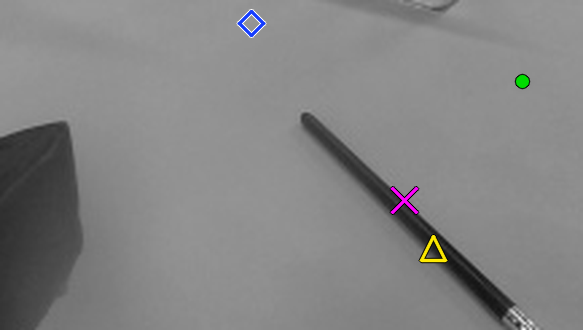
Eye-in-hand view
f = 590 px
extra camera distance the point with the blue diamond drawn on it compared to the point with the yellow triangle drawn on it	12.4 centimetres
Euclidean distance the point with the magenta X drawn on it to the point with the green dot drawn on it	9.2 centimetres
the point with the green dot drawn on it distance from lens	25.1 centimetres
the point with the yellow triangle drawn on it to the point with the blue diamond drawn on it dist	17.5 centimetres
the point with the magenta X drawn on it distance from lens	20.4 centimetres
